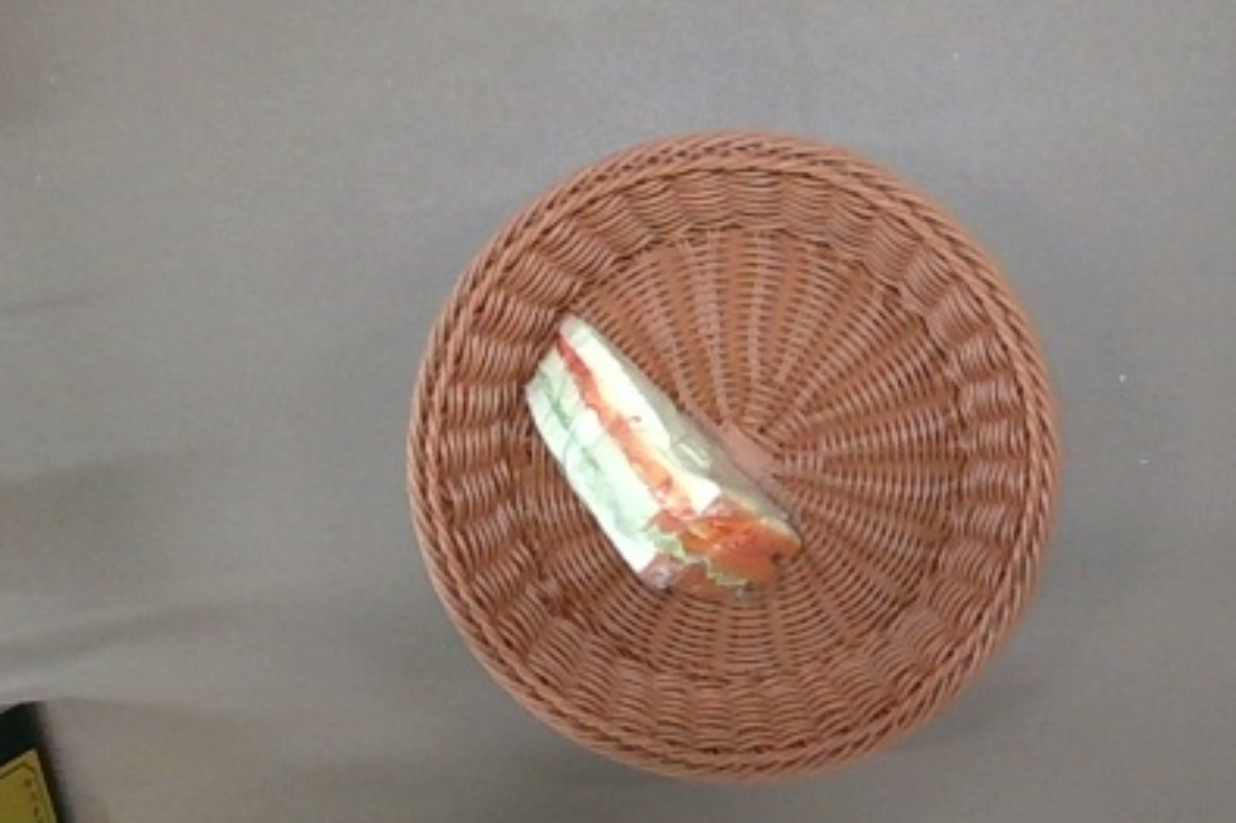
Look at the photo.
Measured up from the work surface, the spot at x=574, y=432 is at 7.1 centimeters.
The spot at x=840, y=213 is 3.4 centimeters above the work surface.
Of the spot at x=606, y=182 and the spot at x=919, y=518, the spot at x=606, y=182 is higher.
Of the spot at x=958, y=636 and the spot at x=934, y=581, the spot at x=934, y=581 is lower.
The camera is 59.8 centimeters above the work surface.
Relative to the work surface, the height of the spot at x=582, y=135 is 0.0 centimeters.
